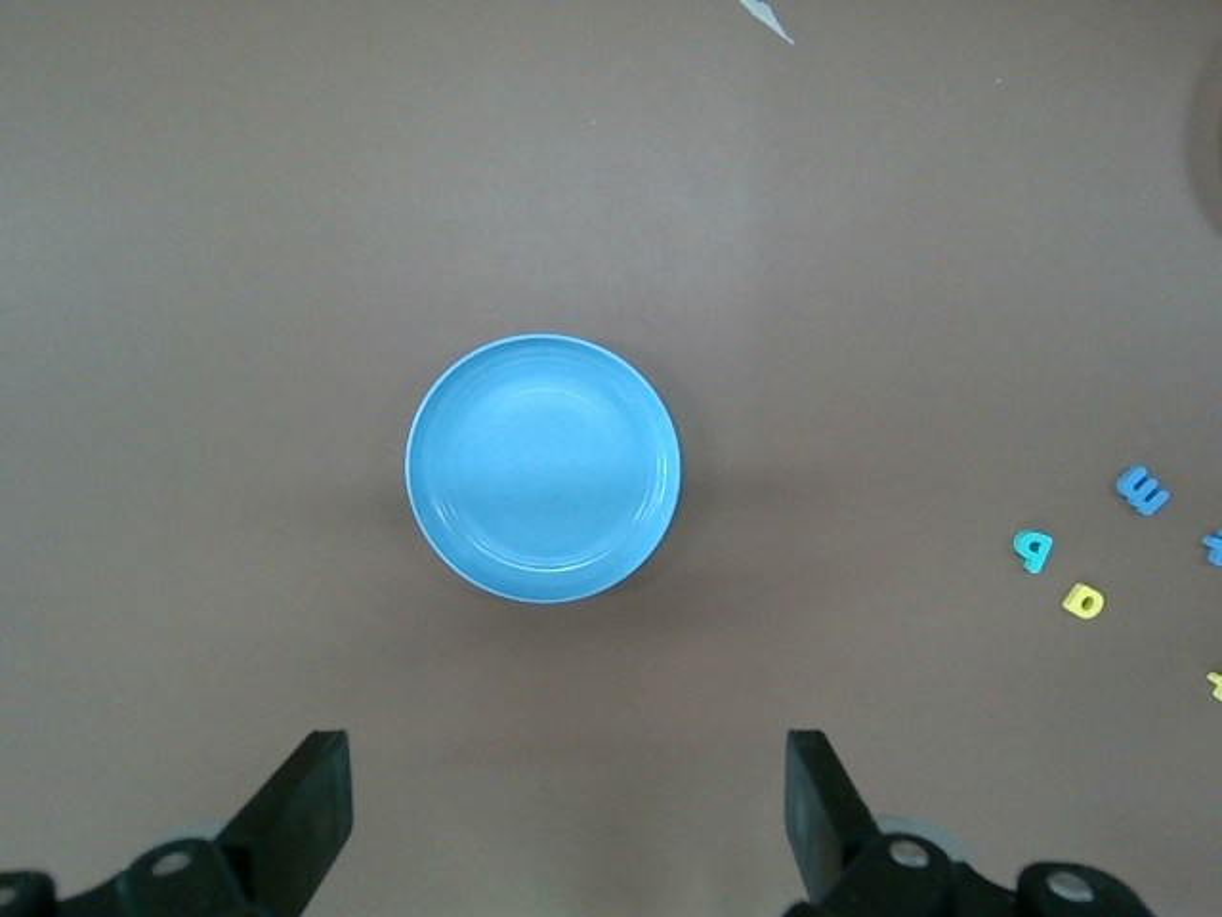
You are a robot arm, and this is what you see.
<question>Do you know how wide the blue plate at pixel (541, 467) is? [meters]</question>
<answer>0.197 meters.</answer>
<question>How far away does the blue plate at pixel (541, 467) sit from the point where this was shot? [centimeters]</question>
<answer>55.1 centimeters.</answer>
